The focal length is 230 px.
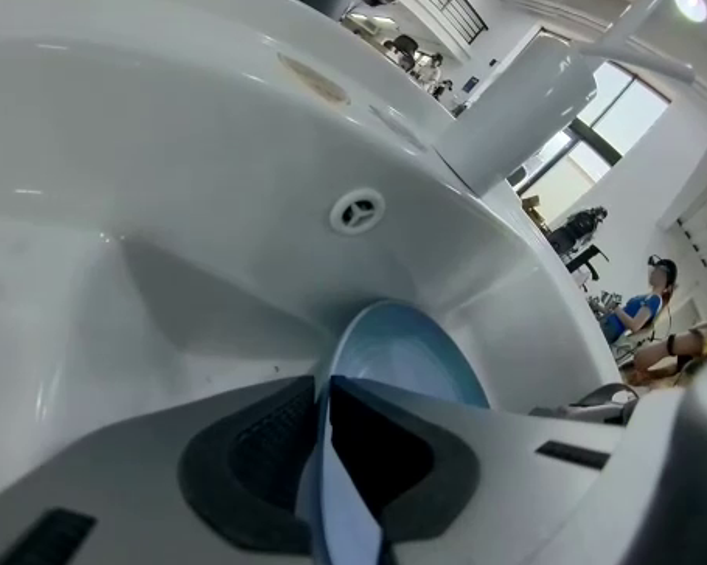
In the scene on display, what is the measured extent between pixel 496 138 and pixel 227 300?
0.188 meters

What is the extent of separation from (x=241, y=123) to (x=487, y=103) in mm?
150

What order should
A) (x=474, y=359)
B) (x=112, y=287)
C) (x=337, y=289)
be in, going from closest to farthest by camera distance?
(x=112, y=287) < (x=337, y=289) < (x=474, y=359)

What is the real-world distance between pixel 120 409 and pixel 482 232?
0.254m

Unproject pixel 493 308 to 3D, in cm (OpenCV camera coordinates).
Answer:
(18.5, 3.5, 29.5)

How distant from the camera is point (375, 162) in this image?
0.090 meters

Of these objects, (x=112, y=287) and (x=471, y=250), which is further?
(x=471, y=250)

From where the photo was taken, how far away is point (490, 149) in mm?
128

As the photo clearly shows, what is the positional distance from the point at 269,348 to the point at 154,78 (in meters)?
0.157

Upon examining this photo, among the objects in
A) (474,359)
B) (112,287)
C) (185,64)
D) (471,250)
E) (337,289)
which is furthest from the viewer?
(474,359)

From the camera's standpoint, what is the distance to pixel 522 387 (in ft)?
0.859

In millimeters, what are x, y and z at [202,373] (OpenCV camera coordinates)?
(-87, 56, 117)

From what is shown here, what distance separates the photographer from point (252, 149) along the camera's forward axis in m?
0.065

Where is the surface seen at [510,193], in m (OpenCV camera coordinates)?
(0.231, -0.124, 0.301)

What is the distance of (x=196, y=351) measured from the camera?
11.6 cm

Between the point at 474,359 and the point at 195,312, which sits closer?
the point at 195,312

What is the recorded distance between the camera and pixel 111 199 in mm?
51

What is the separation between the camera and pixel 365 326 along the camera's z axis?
162mm

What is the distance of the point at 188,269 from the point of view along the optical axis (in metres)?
0.089

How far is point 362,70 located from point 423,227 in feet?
0.352

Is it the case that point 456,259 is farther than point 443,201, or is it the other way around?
point 456,259

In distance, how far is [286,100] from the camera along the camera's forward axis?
5.8 cm

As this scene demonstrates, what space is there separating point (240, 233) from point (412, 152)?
8.7 centimetres
